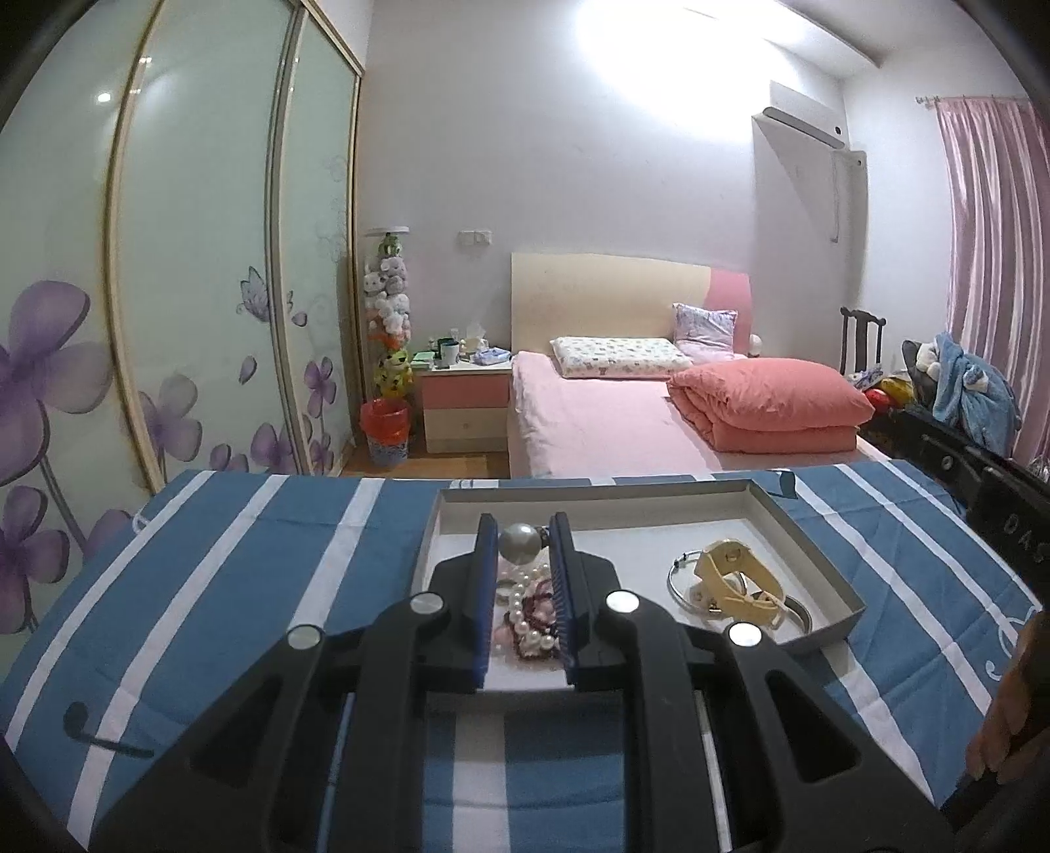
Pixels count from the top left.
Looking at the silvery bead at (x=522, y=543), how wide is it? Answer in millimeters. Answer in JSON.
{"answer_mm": 13}
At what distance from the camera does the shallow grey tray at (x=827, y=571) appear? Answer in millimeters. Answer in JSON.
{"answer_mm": 248}
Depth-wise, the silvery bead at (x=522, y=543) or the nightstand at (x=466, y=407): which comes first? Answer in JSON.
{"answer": "silvery bead"}
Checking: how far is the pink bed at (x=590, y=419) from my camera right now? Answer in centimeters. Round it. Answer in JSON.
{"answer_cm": 140}
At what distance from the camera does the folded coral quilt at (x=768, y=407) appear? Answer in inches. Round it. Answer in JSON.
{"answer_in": 43}
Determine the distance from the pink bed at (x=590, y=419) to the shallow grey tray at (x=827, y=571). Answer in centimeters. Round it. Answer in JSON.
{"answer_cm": 116}
